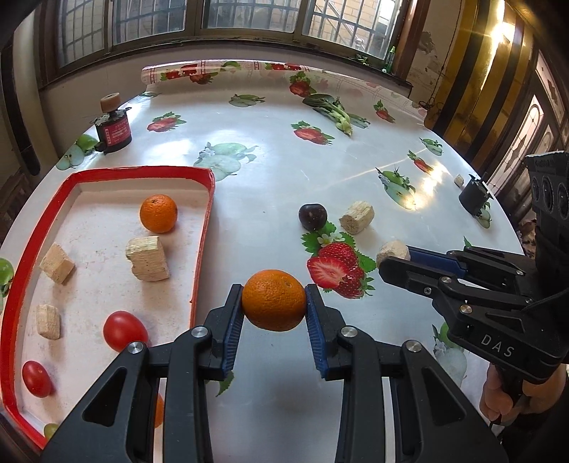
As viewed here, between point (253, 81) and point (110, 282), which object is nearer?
point (110, 282)

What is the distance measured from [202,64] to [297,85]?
0.256 meters

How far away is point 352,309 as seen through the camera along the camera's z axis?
0.174 meters

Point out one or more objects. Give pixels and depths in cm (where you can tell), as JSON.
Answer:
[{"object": "round orange mandarin", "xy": [274, 300], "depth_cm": 10.3}, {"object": "barred windows", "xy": [213, 17]}, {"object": "round bench", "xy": [270, 171], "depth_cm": 27.2}, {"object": "warm sun flare", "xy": [501, 26]}]

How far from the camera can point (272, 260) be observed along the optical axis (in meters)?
0.194

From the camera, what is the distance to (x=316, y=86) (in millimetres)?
498

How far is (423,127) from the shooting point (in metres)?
0.560

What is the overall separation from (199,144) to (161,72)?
0.293 m

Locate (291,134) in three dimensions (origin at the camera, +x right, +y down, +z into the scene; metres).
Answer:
(0.030, -0.170, 0.347)

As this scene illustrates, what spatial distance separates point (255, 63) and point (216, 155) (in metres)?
0.317

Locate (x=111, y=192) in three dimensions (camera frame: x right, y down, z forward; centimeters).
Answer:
(-19.8, -5.1, 21.2)

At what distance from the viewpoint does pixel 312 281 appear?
0.187 metres

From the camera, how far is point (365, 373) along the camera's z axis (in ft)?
0.181

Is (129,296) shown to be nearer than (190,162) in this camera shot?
Yes

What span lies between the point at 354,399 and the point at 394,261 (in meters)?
0.103

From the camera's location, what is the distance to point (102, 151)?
0.837 feet

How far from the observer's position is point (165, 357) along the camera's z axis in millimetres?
66

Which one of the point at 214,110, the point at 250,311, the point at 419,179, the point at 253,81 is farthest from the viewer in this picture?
the point at 253,81
